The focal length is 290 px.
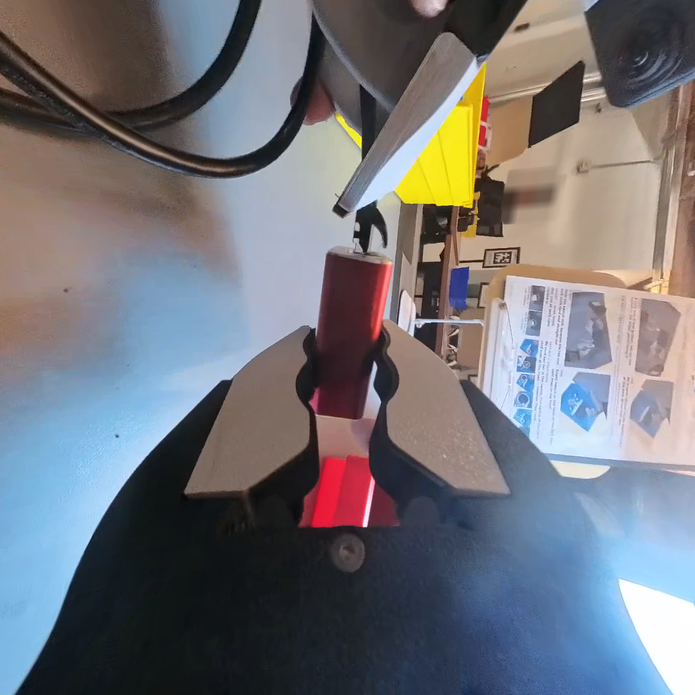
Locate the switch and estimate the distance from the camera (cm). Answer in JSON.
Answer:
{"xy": [350, 301], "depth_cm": 10.5}

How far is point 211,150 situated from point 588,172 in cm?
545.8

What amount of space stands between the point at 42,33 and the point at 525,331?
55.0 centimetres

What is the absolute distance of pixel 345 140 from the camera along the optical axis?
10.02 inches

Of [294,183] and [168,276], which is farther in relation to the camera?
[294,183]

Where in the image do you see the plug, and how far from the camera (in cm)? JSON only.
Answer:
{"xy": [366, 229], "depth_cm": 12.2}

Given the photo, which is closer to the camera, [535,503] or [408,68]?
[535,503]

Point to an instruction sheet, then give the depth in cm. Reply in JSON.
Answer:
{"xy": [602, 369], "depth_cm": 48.1}

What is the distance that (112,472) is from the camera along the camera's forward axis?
0.104m

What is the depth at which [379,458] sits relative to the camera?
77 mm

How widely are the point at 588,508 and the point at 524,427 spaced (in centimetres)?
126.1

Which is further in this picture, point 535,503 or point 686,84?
point 686,84

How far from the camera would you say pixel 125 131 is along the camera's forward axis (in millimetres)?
83

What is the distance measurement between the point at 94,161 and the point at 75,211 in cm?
1.8

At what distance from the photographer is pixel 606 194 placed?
3.814 meters

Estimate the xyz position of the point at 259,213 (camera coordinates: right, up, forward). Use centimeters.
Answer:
(-4.9, 7.4, 16.2)

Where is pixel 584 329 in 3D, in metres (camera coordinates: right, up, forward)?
(0.390, 0.029, 0.480)

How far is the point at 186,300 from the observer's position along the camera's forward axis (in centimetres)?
12.5

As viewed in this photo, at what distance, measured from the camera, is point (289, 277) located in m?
0.195

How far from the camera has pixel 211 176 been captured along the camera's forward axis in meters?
0.098
